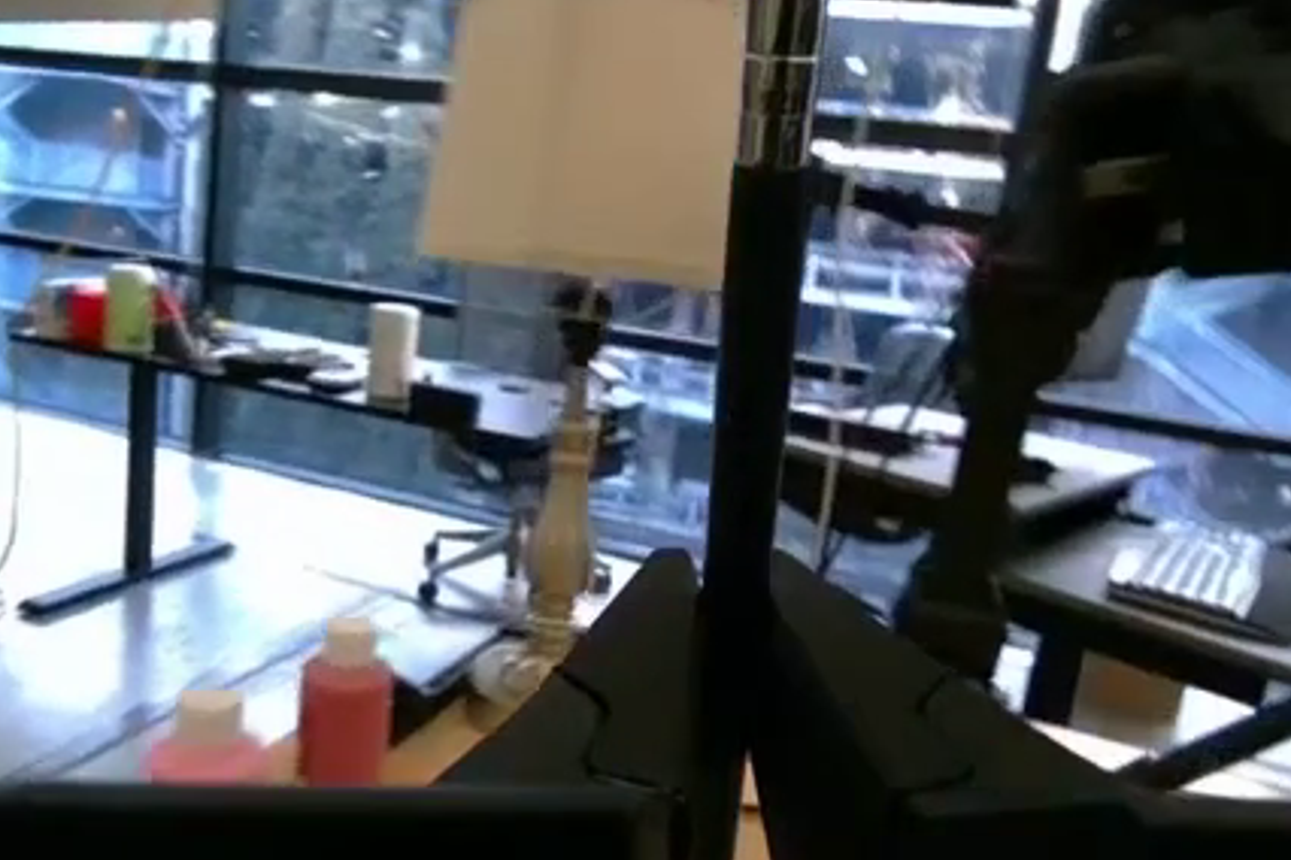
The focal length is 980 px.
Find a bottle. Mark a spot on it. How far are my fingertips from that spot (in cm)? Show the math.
Where the fingertips would meet: pixel (712, 593), depth ≈ 11.0 cm
Bottle: pixel (346, 673), depth ≈ 53.1 cm
Ahead = object depth - fingertip depth = 53.1 - 11.0 = 42.1 cm
Right of the fingertips ≈ -15.9 cm
Down from the fingertips ≈ 11.7 cm
Distance = √(ahead² + right² + down²) = √(42.1² + (-15.9)² + 11.7²) = 46.5 cm
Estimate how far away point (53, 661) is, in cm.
250.2
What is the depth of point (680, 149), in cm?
64.8
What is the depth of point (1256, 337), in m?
3.126
